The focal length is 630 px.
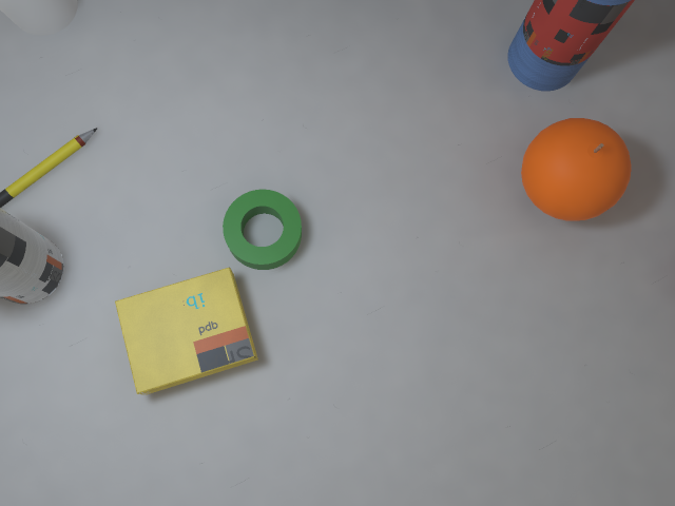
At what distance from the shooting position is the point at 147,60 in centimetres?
52.2

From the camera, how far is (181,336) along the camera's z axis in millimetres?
442

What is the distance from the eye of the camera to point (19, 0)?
1.536 feet

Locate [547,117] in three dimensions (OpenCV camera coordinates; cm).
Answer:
(17.4, -11.2, 52.4)

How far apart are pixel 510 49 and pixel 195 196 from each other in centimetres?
28.8

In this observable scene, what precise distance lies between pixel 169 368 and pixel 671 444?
14.45 inches

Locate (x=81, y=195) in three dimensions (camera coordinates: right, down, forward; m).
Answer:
(-0.201, -0.045, 0.491)

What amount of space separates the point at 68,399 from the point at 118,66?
0.269 m

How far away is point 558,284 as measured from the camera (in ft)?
1.605

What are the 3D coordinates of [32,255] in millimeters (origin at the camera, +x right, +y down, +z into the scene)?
(-204, 2, 418)

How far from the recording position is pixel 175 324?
0.444 meters

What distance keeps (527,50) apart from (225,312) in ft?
1.017

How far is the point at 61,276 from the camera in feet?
1.542

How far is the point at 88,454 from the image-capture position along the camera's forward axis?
0.445 m

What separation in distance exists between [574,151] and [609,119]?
0.110 m

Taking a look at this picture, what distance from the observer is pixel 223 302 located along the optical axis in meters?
0.449

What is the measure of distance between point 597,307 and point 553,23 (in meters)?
0.214

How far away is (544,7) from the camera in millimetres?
454
